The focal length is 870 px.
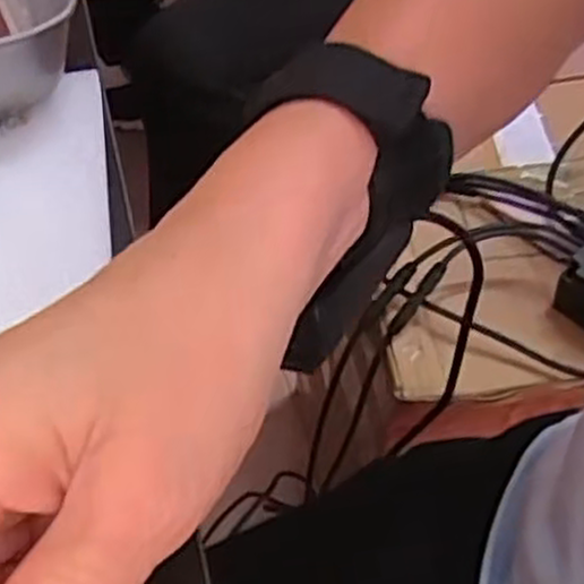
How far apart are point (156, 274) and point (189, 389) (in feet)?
0.097

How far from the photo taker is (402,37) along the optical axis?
28.1cm

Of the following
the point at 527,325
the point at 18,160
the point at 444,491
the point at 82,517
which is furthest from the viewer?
the point at 527,325

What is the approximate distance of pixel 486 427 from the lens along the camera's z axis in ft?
2.068

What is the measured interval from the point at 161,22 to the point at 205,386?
802 millimetres

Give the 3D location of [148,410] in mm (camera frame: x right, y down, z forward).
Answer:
(-29, 24, 175)

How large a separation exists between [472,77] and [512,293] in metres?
0.382

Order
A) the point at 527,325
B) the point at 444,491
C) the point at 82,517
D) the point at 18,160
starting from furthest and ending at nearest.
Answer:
the point at 527,325, the point at 444,491, the point at 18,160, the point at 82,517

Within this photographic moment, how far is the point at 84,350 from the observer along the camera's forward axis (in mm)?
176

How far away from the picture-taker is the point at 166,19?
915 millimetres

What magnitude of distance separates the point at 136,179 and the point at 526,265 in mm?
872

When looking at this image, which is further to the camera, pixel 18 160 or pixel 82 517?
pixel 18 160

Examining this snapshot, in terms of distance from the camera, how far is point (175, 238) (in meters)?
0.205

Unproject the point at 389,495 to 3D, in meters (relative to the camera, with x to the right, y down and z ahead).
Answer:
(0.052, 0.109, 0.478)

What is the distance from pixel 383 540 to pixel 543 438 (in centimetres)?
9.4

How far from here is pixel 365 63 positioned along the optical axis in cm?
23.7

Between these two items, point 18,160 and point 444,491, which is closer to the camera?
point 18,160

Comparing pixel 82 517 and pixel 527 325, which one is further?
pixel 527 325

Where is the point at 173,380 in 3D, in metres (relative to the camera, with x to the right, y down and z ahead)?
(-0.024, 0.018, 0.179)

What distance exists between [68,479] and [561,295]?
0.520 m

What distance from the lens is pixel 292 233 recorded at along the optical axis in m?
0.205

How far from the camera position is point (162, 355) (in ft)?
0.588

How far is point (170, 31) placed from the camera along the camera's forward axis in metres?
0.918
